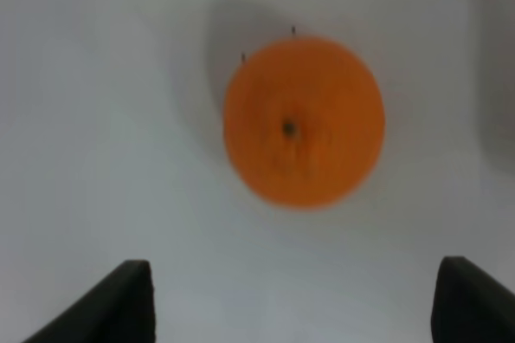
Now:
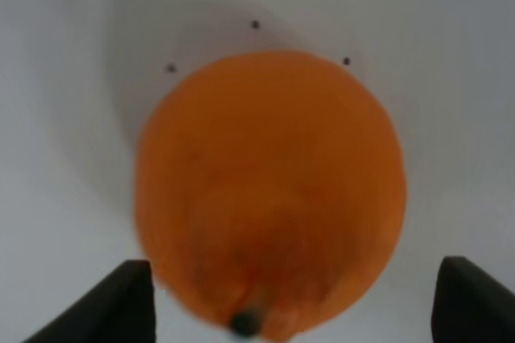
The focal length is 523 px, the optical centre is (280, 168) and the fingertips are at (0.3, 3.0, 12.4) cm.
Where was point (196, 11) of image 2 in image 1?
[258, 20]
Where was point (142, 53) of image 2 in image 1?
[225, 46]
